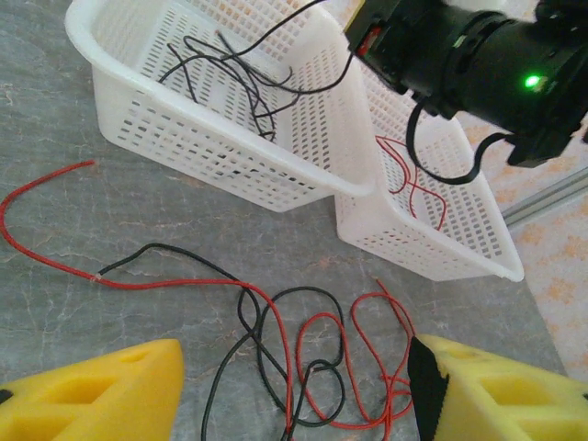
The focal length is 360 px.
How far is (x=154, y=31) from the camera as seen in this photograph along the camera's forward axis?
0.41 meters

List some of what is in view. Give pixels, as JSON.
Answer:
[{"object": "looped cables", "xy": [304, 359]}]

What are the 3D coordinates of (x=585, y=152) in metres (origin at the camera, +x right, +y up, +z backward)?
(0.599, 0.140, -0.725)

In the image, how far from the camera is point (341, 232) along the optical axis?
0.42m

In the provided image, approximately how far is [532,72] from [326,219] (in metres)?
0.28

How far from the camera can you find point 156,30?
0.42m

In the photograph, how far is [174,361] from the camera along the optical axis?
9.0 cm

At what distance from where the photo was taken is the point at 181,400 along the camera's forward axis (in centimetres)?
24.4

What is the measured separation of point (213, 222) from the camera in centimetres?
33.7

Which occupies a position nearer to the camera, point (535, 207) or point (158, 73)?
point (158, 73)

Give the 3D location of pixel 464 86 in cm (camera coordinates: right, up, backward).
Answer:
(10.5, 8.1, -21.6)

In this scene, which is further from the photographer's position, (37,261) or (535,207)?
(535,207)

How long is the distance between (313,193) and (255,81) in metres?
0.24

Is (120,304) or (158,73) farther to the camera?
(158,73)

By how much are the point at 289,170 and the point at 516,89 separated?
0.15 meters

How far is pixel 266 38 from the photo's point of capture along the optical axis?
1.695 ft

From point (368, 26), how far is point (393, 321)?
0.31 m

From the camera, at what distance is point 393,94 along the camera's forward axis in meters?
0.60
